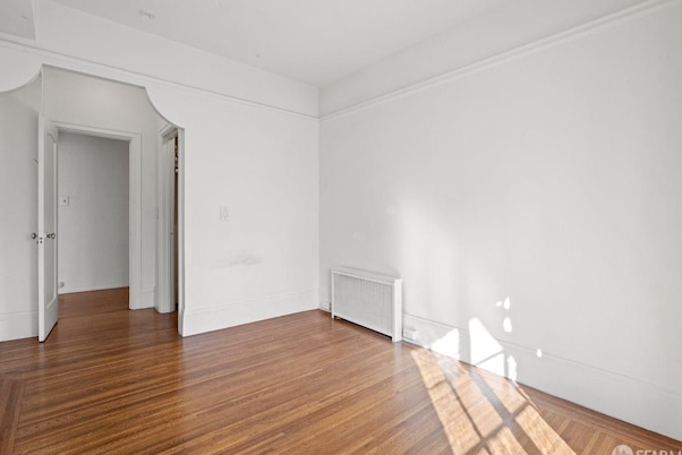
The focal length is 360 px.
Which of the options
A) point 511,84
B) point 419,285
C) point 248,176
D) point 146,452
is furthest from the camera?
point 248,176

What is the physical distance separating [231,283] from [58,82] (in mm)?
3124

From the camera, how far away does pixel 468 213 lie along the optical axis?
295 centimetres

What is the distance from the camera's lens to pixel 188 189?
11.8 feet

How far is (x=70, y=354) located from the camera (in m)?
3.03

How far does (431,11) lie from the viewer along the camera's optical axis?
2851mm

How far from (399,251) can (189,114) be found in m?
2.50

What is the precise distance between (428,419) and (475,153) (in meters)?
1.99

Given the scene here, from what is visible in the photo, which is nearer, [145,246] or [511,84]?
[511,84]

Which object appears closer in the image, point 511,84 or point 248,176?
point 511,84

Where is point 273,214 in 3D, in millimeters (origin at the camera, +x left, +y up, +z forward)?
(802, 156, 4233)

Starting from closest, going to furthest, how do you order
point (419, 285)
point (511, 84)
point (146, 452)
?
point (146, 452), point (511, 84), point (419, 285)

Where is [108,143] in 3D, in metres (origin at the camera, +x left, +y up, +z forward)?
(3.89, 1.41, 5.92)

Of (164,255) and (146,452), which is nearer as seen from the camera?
(146,452)

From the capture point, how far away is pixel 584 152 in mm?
2299

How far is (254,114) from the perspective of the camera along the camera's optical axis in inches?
159

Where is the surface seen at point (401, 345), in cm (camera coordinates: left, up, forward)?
(-57, -111, 335)

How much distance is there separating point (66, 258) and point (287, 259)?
3881 mm

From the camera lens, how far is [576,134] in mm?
2330

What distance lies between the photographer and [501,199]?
2737 mm

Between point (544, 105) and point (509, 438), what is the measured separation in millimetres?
2122

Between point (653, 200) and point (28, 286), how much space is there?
5.09m

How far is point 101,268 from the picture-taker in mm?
5896
